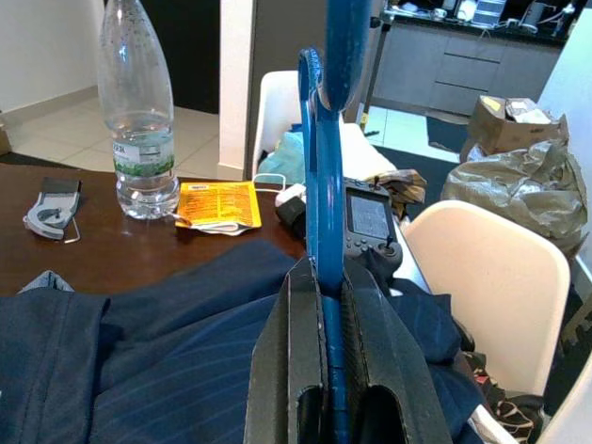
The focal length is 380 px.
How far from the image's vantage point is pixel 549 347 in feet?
1.791

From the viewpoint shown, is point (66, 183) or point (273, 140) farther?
point (273, 140)

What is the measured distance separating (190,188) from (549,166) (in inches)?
55.85

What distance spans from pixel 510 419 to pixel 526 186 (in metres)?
1.083

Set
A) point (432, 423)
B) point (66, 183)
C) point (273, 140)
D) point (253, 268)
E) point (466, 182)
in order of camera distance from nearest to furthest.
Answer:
point (432, 423) < point (253, 268) < point (66, 183) < point (273, 140) < point (466, 182)

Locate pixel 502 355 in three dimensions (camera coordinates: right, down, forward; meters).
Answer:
(0.322, 0.208, 0.596)

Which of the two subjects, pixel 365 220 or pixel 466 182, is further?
pixel 466 182

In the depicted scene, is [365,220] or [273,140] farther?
[273,140]

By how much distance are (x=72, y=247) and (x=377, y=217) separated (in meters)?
0.396

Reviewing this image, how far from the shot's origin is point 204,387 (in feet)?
0.640

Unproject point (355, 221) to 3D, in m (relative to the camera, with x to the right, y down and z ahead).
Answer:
(0.081, 0.000, 0.520)

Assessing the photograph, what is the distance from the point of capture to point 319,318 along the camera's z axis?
7.8 centimetres

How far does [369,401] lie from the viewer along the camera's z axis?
6.6 centimetres

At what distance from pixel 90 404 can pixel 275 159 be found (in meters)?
0.948

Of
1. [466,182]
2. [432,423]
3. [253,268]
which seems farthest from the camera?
[466,182]

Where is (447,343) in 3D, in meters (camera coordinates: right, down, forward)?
(0.139, 0.112, 0.351)

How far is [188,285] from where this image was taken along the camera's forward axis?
0.280 metres

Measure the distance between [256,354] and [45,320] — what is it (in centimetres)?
19.4

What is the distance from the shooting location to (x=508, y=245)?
1.890 feet

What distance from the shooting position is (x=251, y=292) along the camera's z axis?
283mm

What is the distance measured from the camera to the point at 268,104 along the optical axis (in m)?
1.109

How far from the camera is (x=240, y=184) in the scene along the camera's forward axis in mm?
620

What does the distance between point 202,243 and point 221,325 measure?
0.275 metres
